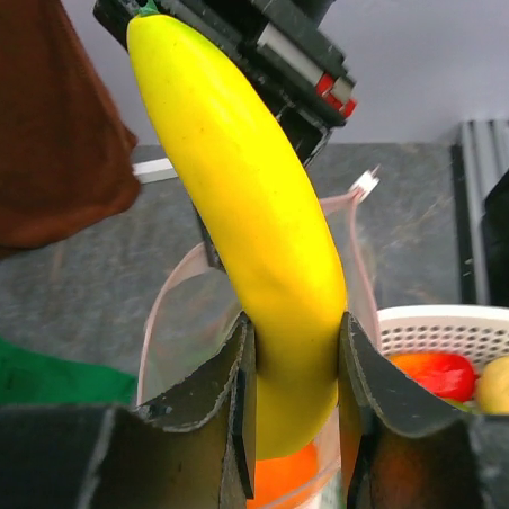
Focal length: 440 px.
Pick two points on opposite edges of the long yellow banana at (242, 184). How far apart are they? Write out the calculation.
Real span ~ 13.0 cm
Opposite edges: (193, 30), (320, 426)
Span in the image = sqrt((320 - 193)**2 + (426 - 30)**2) = 416 px
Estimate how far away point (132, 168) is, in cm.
64.7
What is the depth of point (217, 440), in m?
0.066
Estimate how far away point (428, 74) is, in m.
0.636
